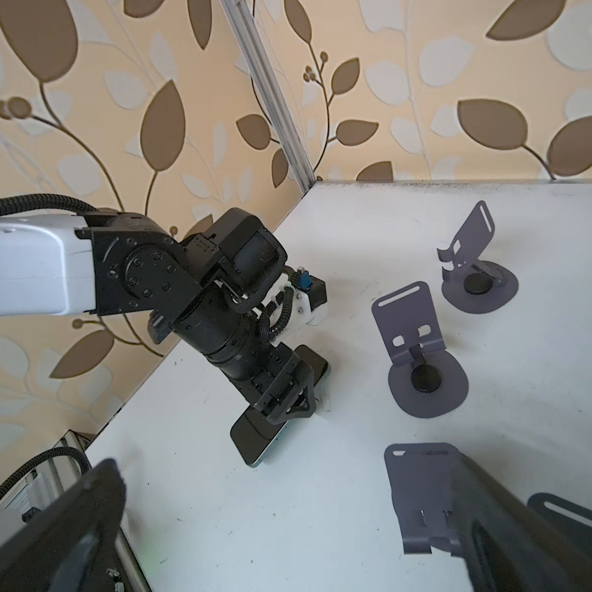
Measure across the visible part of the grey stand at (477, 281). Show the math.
Real span ≈ 10.1 cm
Edge pixels: (457, 232), (490, 311)
Span in the image = √((490 - 457)² + (311 - 232)²) = 86 px
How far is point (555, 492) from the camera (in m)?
0.281
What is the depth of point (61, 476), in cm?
53.8
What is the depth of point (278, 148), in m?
0.821
